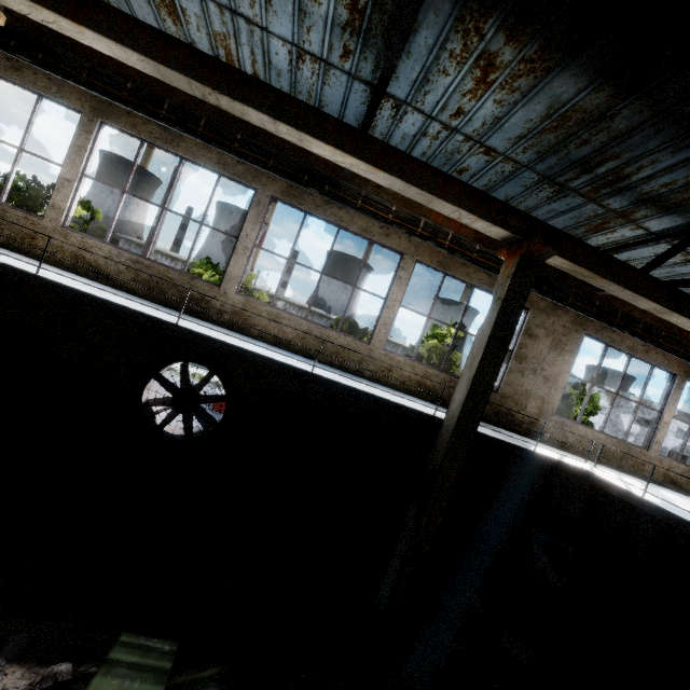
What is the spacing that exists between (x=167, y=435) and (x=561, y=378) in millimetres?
11067

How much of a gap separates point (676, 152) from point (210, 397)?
10.3m

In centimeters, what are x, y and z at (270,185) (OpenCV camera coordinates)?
(-186, -396, 859)

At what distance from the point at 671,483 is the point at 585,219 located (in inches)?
373

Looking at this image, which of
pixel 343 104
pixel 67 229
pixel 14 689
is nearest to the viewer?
pixel 14 689

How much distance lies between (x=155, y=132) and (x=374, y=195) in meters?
5.40

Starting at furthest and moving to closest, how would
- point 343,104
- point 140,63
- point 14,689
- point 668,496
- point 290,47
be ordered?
point 668,496, point 343,104, point 290,47, point 140,63, point 14,689

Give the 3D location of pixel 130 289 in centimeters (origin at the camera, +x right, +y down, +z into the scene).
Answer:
(-511, -133, 824)

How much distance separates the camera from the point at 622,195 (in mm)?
6977

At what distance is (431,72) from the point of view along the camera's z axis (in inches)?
229

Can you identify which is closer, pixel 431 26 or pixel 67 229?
pixel 431 26

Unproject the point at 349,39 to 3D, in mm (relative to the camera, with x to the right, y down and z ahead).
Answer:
(81, -5105, 5762)

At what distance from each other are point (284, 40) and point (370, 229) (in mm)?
4140

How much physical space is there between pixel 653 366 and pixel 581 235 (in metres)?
5.44

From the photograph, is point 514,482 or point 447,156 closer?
point 447,156

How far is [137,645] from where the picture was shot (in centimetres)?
418

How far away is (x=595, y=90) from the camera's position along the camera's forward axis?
509cm

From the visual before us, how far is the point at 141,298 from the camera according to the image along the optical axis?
829cm

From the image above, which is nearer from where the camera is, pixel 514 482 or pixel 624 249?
pixel 624 249

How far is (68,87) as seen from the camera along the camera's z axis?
25.4ft

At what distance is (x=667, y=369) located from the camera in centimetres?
1090

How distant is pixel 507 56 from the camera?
509 cm

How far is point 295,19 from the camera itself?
5.78m
